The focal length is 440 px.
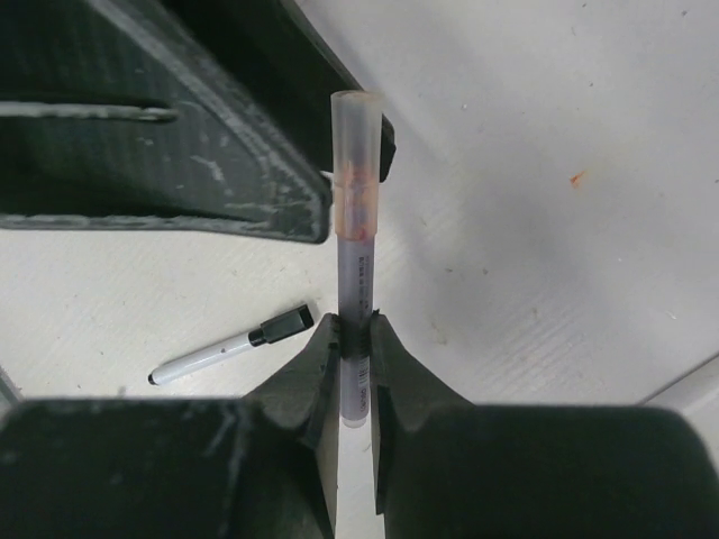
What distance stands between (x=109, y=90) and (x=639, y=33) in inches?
8.02

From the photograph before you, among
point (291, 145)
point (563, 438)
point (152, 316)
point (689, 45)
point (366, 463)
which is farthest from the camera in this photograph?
point (152, 316)

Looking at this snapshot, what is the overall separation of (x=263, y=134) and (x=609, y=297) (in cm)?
17.6

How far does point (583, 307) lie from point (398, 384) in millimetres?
145

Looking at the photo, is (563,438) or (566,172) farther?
(566,172)

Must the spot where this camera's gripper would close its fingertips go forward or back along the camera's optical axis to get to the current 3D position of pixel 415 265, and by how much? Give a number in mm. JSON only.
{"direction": "forward", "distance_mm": 64}

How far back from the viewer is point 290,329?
0.717 ft

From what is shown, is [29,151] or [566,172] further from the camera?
[566,172]

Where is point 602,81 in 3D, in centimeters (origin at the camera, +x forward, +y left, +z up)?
(18.7, -10.4, 8.3)

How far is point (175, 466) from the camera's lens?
3.1 centimetres

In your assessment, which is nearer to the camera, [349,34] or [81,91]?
[81,91]

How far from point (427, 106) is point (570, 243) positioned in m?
0.091

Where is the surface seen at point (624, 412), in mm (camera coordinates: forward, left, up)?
(34, -21, -11)

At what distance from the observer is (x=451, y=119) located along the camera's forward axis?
0.666ft

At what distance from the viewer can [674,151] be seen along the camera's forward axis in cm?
18.3

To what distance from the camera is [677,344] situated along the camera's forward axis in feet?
0.624

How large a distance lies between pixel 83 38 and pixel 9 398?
298mm

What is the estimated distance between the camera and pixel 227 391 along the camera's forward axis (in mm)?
244

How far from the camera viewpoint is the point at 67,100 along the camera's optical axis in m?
0.084

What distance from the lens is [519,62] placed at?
0.194 metres

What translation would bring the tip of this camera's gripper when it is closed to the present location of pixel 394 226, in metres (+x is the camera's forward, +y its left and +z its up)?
(0.064, -0.018, 0.040)

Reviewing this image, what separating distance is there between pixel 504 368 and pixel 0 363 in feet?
1.023

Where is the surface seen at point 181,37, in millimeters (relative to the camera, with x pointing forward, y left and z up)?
(77, 32, 42)

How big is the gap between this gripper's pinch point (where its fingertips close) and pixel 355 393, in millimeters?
28

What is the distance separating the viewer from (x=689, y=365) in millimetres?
190

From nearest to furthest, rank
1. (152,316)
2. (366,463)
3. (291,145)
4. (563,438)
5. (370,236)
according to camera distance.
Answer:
1. (563,438)
2. (291,145)
3. (370,236)
4. (366,463)
5. (152,316)

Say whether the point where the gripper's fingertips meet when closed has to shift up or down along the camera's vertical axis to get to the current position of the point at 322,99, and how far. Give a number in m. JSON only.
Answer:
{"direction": "up", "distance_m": 0.066}
